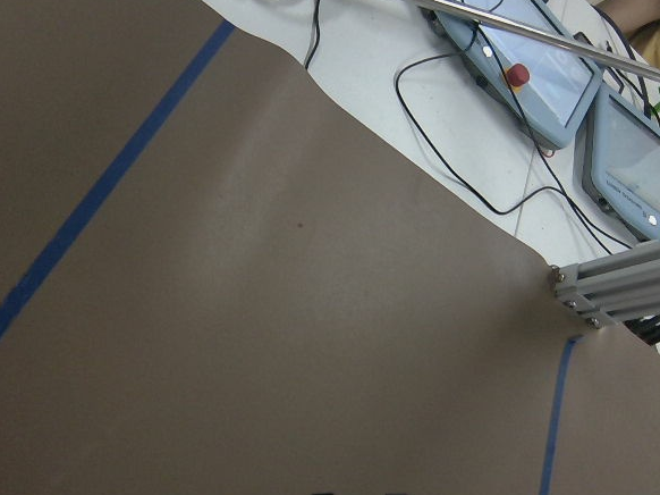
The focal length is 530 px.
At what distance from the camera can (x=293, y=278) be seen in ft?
1.178

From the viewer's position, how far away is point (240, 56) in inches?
15.36

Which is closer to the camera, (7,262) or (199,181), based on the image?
(7,262)

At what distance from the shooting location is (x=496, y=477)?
39.9cm

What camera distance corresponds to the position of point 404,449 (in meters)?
0.364

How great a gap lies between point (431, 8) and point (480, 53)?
88mm

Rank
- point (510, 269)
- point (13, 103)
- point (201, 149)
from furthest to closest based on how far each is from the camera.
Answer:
1. point (510, 269)
2. point (201, 149)
3. point (13, 103)

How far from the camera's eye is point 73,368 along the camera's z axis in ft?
0.905

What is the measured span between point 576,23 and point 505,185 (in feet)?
1.457

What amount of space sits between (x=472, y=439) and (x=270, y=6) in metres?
0.469

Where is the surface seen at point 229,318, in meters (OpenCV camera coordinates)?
(-0.062, 0.044, 0.328)

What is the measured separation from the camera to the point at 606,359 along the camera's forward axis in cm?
50.9

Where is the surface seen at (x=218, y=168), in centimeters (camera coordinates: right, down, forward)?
(-7.5, -5.3, 35.4)

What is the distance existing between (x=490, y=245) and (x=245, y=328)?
24.6cm

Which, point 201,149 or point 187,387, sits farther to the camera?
point 201,149

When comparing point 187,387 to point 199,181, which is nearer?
point 187,387

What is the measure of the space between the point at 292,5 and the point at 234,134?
11.26 inches

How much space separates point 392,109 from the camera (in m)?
0.615

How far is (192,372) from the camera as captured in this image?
307mm

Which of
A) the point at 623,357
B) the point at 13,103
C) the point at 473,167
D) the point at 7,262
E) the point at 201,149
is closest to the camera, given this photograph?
the point at 7,262

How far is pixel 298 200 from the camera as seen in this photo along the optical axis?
0.380 m

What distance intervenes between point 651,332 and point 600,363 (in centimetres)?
21.3

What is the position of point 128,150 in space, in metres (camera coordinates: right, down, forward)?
(-0.125, -0.060, 0.325)
